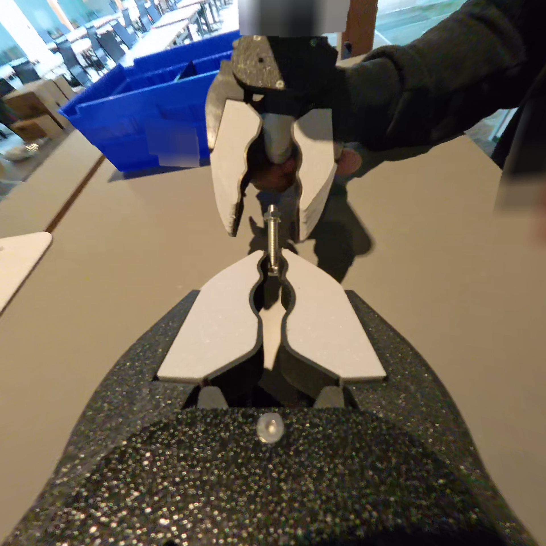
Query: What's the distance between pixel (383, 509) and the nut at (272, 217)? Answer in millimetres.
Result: 128 millimetres
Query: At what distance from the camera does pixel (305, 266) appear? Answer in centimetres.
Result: 11.3 centimetres
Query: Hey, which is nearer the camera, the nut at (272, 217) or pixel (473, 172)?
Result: The nut at (272, 217)
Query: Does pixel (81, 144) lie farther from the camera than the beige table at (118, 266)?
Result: Yes
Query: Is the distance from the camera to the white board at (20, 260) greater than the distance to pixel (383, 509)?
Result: Yes
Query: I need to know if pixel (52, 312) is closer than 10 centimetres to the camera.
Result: No
